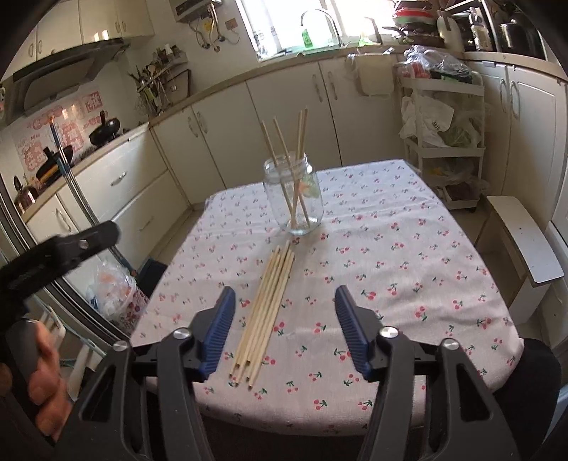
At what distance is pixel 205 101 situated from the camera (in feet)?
3.220

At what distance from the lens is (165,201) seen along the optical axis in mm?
1313

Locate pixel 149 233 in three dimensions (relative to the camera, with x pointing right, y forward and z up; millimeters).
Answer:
(-850, 1186, 28)

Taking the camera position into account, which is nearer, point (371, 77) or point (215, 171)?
point (371, 77)

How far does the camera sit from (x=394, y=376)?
5.1 cm

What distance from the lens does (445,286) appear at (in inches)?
7.91

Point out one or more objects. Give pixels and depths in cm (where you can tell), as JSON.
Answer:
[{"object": "glass jar", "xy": [294, 193]}, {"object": "cherry-print tablecloth", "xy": [408, 255], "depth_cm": 25.8}]

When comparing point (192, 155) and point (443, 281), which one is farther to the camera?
point (192, 155)

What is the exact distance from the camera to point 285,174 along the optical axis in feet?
0.982

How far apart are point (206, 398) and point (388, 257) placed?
0.283 metres

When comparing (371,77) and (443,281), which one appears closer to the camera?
(443,281)

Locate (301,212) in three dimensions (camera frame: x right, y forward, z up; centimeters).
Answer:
(2.4, 33.8, 3.8)

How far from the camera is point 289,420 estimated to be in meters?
0.148

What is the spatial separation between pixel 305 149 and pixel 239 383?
1.099 metres

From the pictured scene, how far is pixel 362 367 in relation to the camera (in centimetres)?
6.8

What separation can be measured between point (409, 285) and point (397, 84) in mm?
892

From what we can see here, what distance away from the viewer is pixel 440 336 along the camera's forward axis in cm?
16.2

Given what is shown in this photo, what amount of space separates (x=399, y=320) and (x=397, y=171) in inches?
13.77
